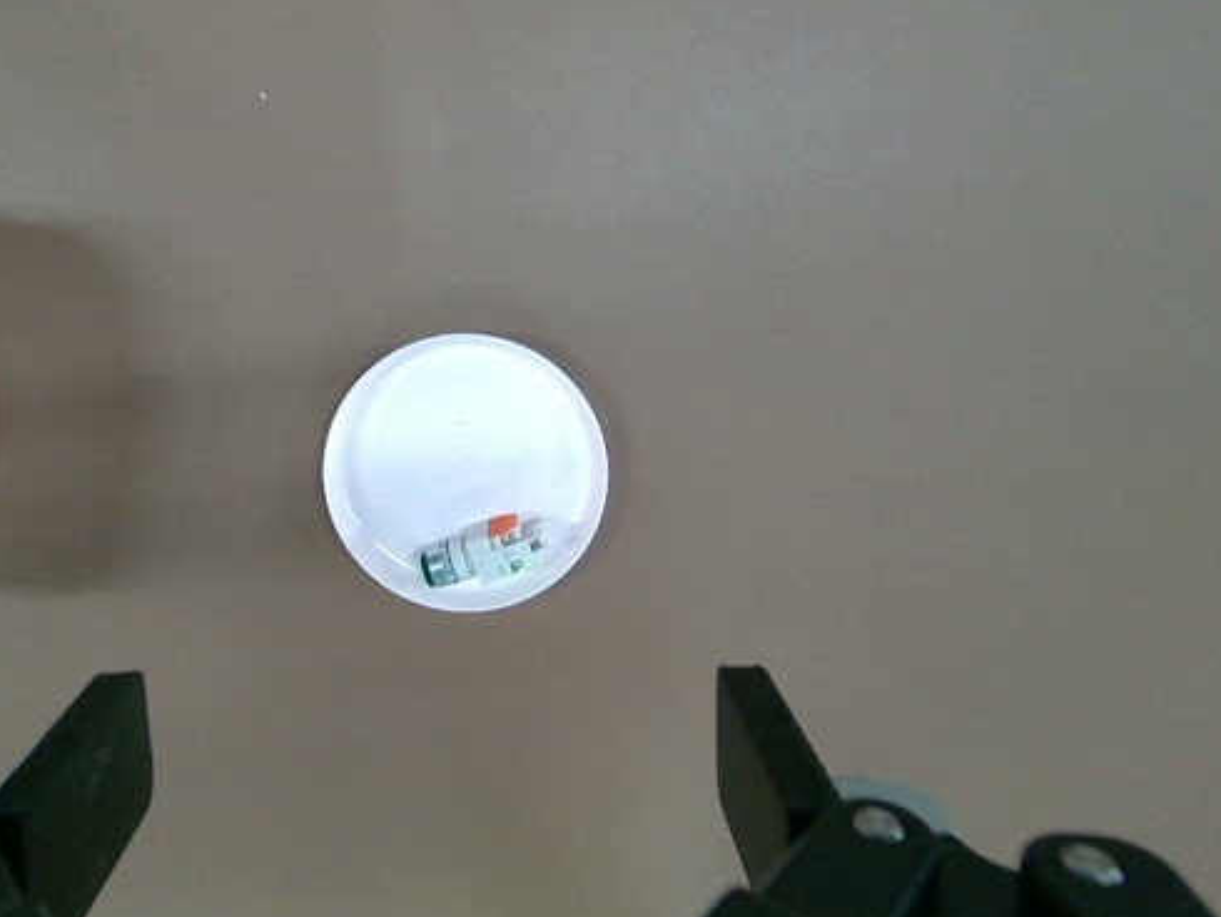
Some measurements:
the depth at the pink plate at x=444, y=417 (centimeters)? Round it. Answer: About 63 centimeters.
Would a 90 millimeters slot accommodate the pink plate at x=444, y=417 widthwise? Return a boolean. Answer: False
